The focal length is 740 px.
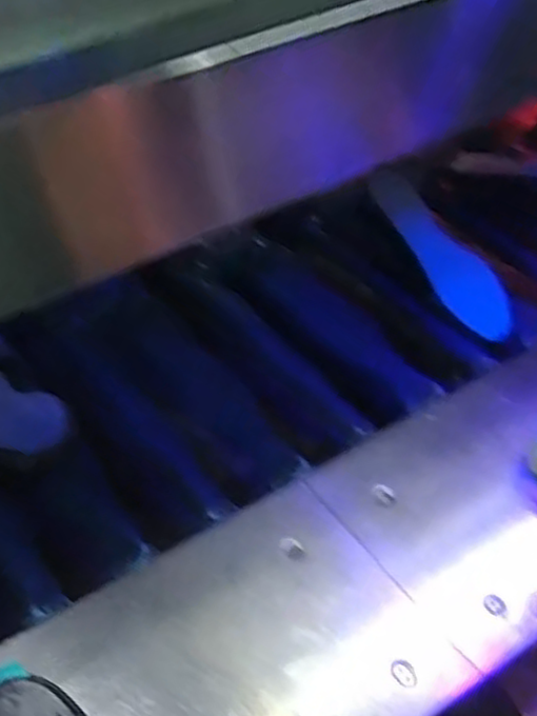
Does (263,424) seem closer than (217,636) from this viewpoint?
No

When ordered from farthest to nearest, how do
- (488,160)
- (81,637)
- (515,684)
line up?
(488,160)
(515,684)
(81,637)

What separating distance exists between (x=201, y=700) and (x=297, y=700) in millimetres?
76

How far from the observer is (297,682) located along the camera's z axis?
57.0cm

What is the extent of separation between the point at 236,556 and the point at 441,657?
19.7 cm

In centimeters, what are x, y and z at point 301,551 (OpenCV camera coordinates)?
(3.0, 17.8, 66.8)

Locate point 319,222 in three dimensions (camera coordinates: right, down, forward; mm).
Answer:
(68, -185, 1108)

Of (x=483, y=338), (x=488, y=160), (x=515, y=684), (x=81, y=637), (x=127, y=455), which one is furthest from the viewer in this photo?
(x=488, y=160)

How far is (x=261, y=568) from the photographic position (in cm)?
64.5

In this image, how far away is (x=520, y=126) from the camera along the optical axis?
53.12 inches

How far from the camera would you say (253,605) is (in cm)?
61.5

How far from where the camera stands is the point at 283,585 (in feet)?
2.110

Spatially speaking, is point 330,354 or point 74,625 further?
point 330,354

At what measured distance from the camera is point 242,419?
0.897 meters

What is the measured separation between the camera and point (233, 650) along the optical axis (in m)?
0.583

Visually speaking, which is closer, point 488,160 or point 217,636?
point 217,636

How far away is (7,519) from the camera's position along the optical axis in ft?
2.210

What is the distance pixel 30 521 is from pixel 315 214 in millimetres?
626

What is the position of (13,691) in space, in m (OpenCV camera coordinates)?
(-0.194, 0.253, 0.519)

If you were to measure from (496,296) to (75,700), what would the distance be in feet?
2.361

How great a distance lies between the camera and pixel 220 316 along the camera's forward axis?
902mm

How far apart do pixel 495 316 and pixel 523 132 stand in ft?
1.679

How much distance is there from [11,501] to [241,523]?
22.3 centimetres
